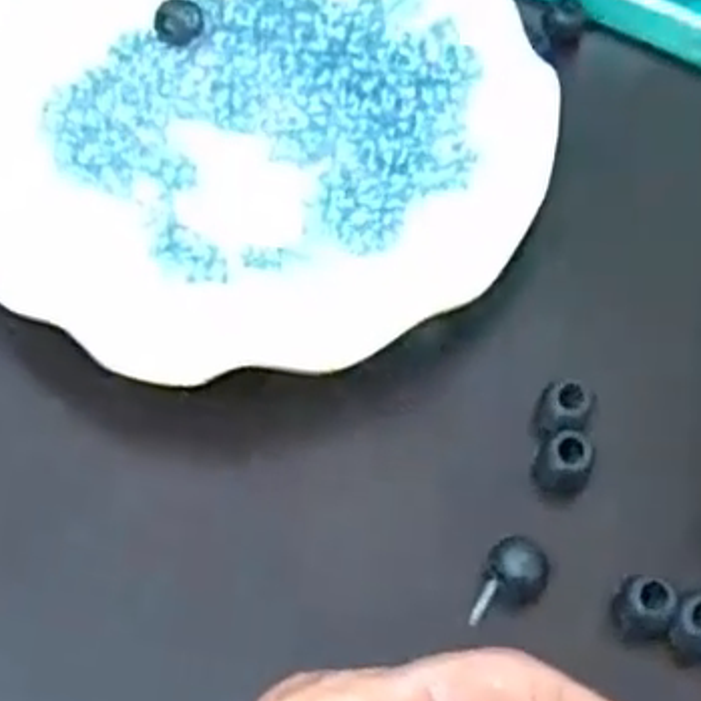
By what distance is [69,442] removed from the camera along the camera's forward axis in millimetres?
726

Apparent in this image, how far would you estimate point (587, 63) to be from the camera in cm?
42.5

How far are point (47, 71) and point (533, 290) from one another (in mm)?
188

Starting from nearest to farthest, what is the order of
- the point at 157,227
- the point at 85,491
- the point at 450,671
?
the point at 450,671
the point at 157,227
the point at 85,491

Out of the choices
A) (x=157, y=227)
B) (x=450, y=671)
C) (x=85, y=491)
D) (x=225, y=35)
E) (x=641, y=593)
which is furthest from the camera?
(x=85, y=491)

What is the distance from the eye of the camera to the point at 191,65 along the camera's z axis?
391 millimetres

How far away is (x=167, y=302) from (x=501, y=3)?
0.148 m

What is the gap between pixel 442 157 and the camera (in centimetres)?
36.9

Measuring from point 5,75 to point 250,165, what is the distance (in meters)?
0.081

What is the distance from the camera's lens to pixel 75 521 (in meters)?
0.739

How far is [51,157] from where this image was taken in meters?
0.366

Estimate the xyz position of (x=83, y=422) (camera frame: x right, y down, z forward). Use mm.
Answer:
(-162, 44, 721)

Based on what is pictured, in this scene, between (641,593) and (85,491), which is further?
(85,491)

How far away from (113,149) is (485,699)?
0.210 metres

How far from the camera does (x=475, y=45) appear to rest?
38.7cm

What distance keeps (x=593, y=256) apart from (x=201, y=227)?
0.155m

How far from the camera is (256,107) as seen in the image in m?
0.384

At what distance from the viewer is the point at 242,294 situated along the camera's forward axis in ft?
1.135

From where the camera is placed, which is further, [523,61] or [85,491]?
[85,491]

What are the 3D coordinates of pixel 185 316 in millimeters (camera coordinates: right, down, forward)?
(-46, -10, 337)

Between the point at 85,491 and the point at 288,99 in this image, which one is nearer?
the point at 288,99

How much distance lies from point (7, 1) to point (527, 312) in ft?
0.684

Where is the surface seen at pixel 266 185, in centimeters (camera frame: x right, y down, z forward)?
(-2.6, -5.0, 37.0)
